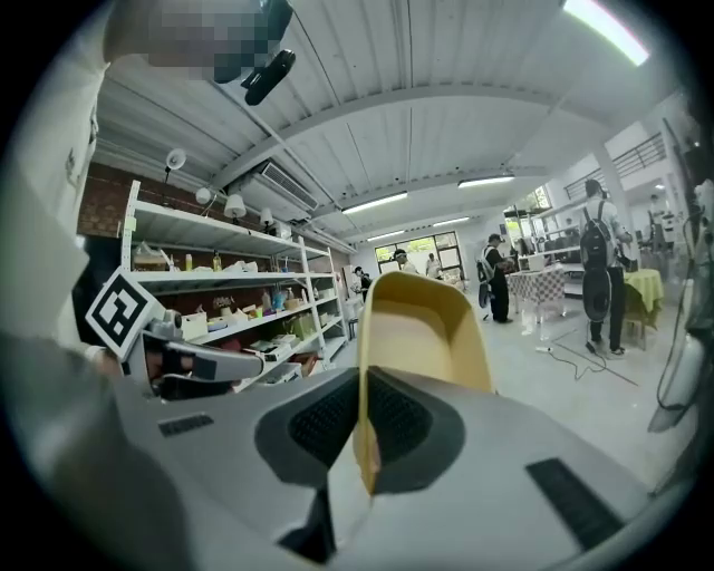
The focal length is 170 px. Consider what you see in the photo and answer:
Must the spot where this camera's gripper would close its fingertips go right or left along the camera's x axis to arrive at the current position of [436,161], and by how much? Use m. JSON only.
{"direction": "right", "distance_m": 1.292}

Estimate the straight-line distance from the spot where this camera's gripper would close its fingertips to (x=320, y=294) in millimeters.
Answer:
2888

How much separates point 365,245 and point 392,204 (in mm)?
2504

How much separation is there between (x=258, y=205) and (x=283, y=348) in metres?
2.101

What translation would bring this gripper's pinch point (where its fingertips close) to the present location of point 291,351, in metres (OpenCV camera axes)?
(-0.756, 0.699, 1.576)

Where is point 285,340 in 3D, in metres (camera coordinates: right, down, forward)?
(-0.874, 0.659, 1.766)

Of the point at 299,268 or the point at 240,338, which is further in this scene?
the point at 299,268

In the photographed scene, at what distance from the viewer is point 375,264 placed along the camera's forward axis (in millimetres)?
6288

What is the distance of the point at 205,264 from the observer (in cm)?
142.7

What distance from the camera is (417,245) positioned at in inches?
240.47

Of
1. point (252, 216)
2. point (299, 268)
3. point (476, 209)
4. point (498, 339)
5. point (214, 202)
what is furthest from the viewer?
point (476, 209)

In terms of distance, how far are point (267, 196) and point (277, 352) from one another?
2.057m

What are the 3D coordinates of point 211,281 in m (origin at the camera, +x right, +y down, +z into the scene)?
(-1.223, -0.011, 1.104)

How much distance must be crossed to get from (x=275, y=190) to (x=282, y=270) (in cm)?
115.2

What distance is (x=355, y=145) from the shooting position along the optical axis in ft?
6.122

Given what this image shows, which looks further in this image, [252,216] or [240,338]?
[252,216]

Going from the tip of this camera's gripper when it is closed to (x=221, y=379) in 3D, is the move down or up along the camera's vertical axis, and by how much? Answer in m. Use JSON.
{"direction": "down", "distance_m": 0.038}

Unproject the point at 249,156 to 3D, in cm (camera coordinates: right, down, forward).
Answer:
(-128.2, -144.2, 144.0)

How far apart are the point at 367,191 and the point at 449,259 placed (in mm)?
4265

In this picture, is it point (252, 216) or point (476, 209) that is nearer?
point (252, 216)

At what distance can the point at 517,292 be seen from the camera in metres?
2.475

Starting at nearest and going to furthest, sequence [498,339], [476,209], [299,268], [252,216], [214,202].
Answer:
[214,202], [498,339], [252,216], [299,268], [476,209]

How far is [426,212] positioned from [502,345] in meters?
4.158

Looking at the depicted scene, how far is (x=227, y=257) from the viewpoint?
172.0 cm

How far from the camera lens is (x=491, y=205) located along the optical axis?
413.1cm

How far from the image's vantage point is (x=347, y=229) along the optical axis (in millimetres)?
5241

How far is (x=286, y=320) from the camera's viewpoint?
2.016m
